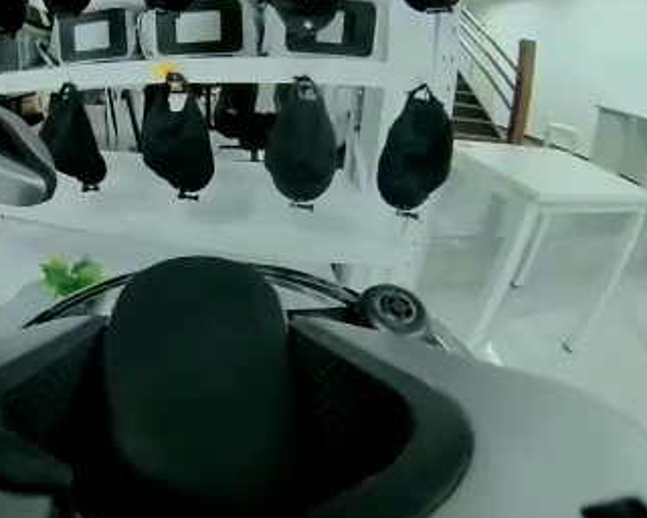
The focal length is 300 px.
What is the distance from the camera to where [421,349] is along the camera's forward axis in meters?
0.097

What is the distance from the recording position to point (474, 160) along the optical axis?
1.122m

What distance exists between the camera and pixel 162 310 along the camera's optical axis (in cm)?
9.9

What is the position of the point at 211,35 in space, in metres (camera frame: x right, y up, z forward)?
(-0.244, 0.557, 0.595)

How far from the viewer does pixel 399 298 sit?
149mm

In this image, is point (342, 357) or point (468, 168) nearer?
point (342, 357)

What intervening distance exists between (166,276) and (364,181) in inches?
43.11

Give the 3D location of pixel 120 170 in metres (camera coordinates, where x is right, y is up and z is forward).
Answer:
(-0.694, 0.284, 0.868)

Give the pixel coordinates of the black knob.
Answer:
(393, 310)

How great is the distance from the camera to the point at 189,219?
0.744 metres

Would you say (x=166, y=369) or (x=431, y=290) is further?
(x=431, y=290)

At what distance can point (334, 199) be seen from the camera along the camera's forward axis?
1005mm

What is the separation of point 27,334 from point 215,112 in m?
1.629

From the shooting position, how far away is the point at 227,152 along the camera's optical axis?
62.88 inches

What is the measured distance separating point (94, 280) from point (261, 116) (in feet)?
4.094

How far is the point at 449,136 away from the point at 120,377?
64.2 cm

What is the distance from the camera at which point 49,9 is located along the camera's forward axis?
0.318 m
